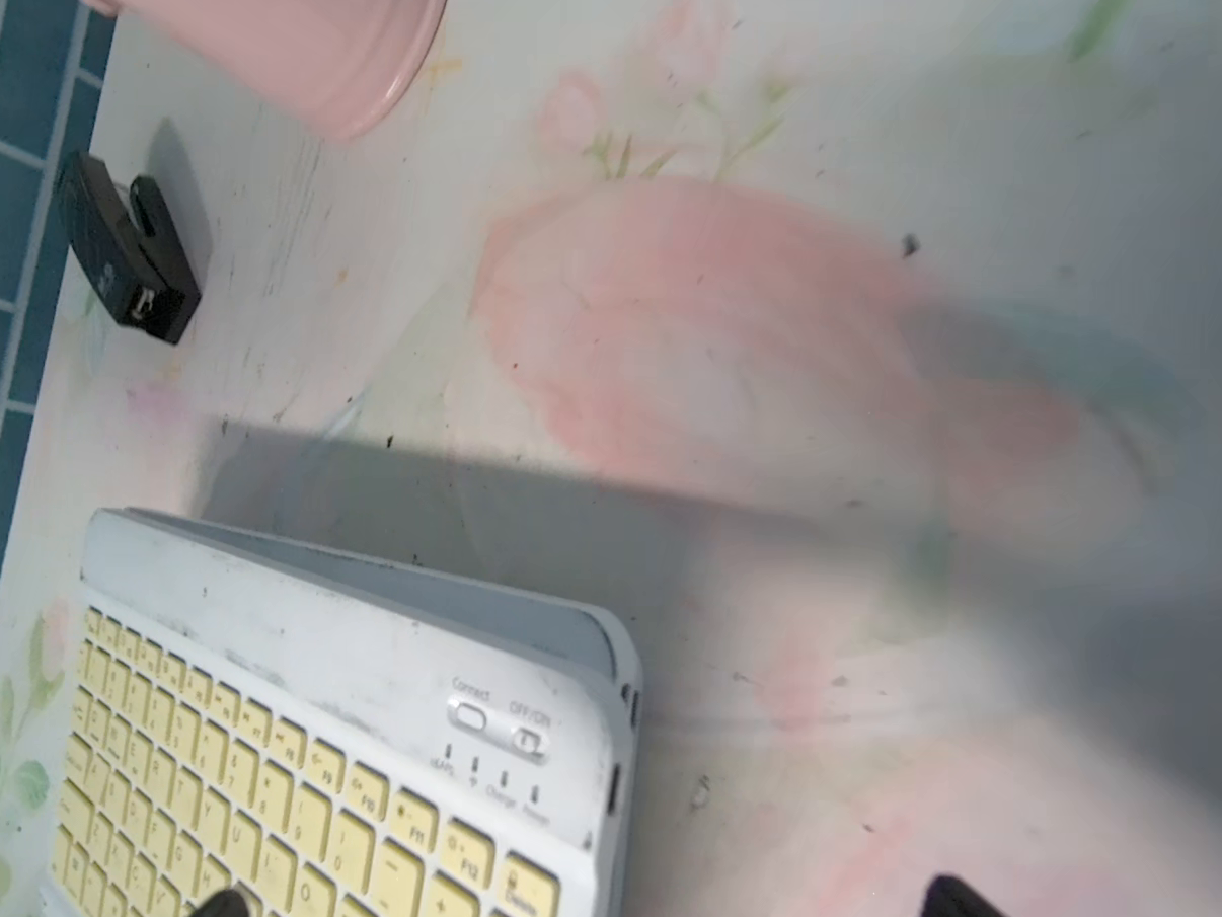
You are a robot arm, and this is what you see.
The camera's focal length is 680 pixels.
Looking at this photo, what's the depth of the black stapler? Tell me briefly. The black stapler appears at a camera distance of 30.7 centimetres.
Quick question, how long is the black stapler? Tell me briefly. A ruler laid along the black stapler would read about 9.8 centimetres.
